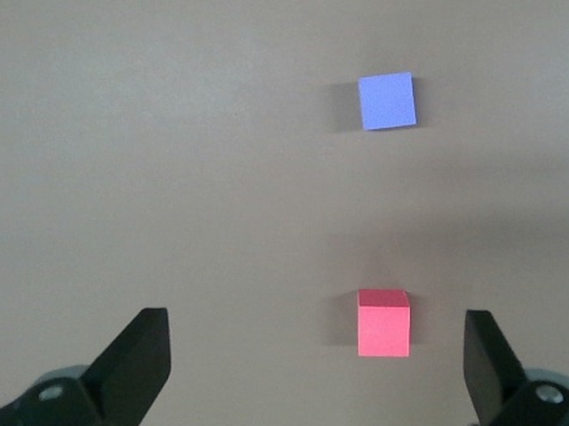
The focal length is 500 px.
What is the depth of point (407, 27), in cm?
63.0
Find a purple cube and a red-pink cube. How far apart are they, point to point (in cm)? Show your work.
Purple cube: pixel (388, 106), depth ≈ 57.9 cm
Red-pink cube: pixel (383, 306), depth ≈ 60.0 cm
Gap in the image plane ≈ 23.8 cm
Depth gap = 60.0 − 57.9 = 2.1 cm
Total distance = √(gap in the image plane² + depth gap²) = √(23.8² + 2.1²) = 23.9 cm
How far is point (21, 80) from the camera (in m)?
0.632
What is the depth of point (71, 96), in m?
0.634
